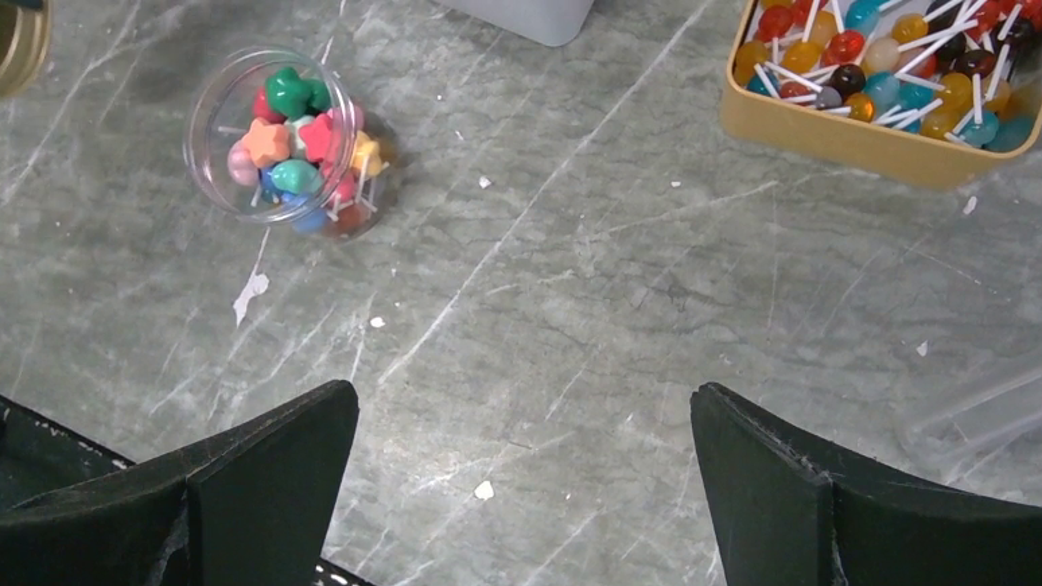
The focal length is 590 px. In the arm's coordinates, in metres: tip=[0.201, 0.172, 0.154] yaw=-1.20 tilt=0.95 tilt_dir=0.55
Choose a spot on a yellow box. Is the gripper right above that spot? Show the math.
Yellow box: pixel (936, 165)
Spot straight below the gripper: (607, 374)
Gap right in the image ~ 0.139 m
Gap up in the image ~ 0.087 m
Image right, in the arm's axes = (cos(yaw), sin(yaw)) = (cos(-1.20), sin(-1.20)) = (0.362, -0.932)
Image up, in the arm's axes = (-sin(yaw), cos(yaw)) = (0.932, 0.362)
Move = gap right * image right + gap up * image up = 0.139 * (0.362, -0.932) + 0.087 * (0.932, 0.362) = (0.131, -0.098) m
Goal = tip + move = (0.201, 0.172) + (0.131, -0.098) = (0.332, 0.074) m
Length of the move = sqrt(0.131**2 + (-0.098)**2) = 0.164 m
Lined up (within 0.02 m)? 0.164 >= 0.02, so no
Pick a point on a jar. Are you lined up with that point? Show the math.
Jar: pixel (290, 155)
Spot straight below the gripper: (607, 374)
Gap right in the image ~ -0.153 m
Gap up in the image ~ 0.110 m
Image right, in the arm's axes = (cos(yaw), sin(yaw)) = (cos(-1.20), sin(-1.20)) = (0.362, -0.932)
Image up, in the arm's axes = (-sin(yaw), cos(yaw)) = (0.932, 0.362)
Move = gap right * image right + gap up * image up = -0.153 * (0.362, -0.932) + 0.110 * (0.932, 0.362) = (0.047, 0.182) m
Goal = tip + move = (0.201, 0.172) + (0.047, 0.182) = (0.248, 0.354) m
Length of the move = sqrt(0.047**2 + 0.182**2) = 0.188 m
Lined up (within 0.02 m)? 0.188 >= 0.02, so no
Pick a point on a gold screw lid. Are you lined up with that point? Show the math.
Gold screw lid: pixel (4, 30)
Spot straight below the gripper: (607, 374)
Gap right in the image ~ -0.268 m
Gap up in the image ~ 0.162 m
Image right, in the arm's axes = (cos(yaw), sin(yaw)) = (cos(-1.20), sin(-1.20)) = (0.362, -0.932)
Image up, in the arm's axes = (-sin(yaw), cos(yaw)) = (0.932, 0.362)
Move = gap right * image right + gap up * image up = -0.268 * (0.362, -0.932) + 0.162 * (0.932, 0.362) = (0.054, 0.308) m
Goal = tip + move = (0.201, 0.172) + (0.054, 0.308) = (0.255, 0.480) m
Length of the move = sqrt(0.054**2 + 0.308**2) = 0.313 m
Lined up (within 0.02 m)? 0.313 >= 0.02, so no
